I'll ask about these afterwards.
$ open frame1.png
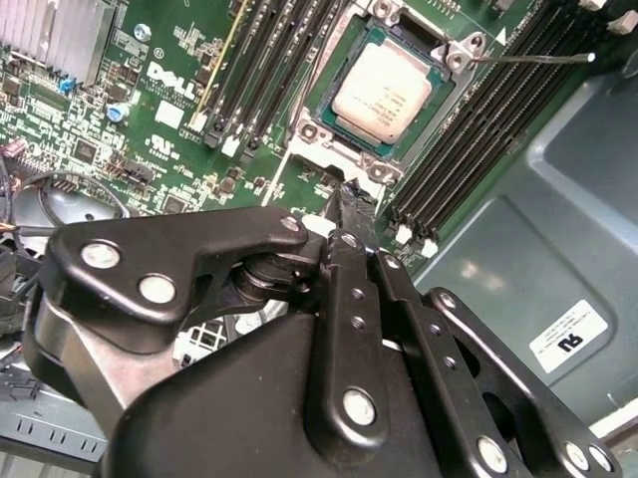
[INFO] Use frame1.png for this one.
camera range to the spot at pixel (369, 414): 63 mm.
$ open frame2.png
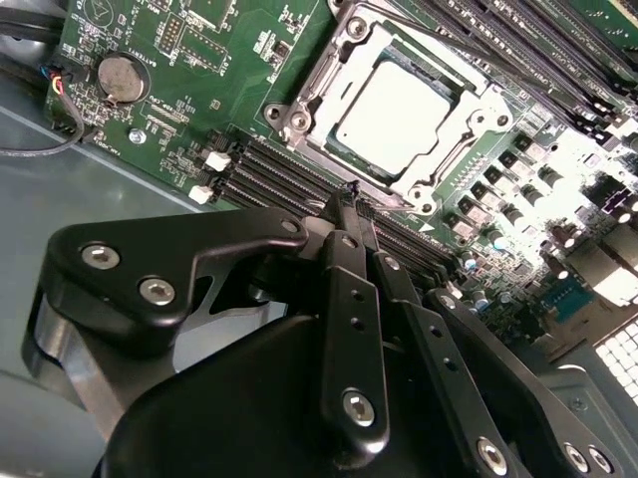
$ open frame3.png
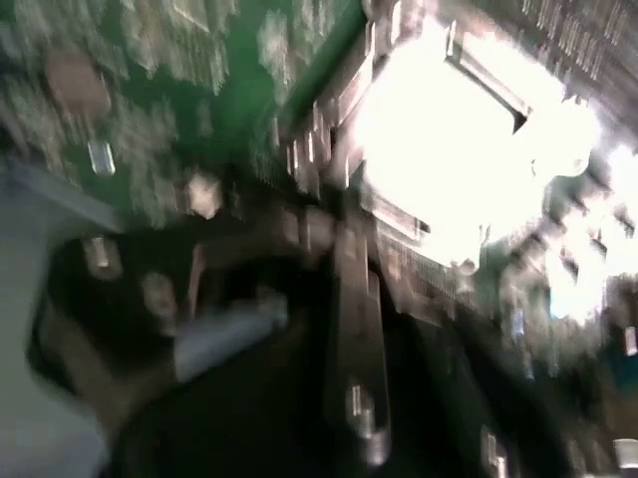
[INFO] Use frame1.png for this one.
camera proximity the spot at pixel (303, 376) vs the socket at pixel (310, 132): The spot at pixel (303, 376).
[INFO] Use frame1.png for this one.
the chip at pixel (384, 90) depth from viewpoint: 206 mm.
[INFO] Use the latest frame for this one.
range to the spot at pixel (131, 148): 147 mm.
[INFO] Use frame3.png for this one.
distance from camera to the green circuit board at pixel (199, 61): 131 mm.
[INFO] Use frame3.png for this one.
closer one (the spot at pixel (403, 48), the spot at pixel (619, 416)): The spot at pixel (403, 48).
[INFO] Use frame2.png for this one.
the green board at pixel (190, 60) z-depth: 177 mm.
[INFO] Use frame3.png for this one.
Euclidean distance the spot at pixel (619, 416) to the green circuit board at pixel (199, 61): 247 mm.
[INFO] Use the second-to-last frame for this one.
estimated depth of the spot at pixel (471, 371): 98 mm.
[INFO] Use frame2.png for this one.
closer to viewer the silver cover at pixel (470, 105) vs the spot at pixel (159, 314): The spot at pixel (159, 314).
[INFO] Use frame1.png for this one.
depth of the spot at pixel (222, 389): 62 mm.
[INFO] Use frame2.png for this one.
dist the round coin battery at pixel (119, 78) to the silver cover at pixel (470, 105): 159 mm.
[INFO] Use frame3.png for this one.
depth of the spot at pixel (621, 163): 146 mm.
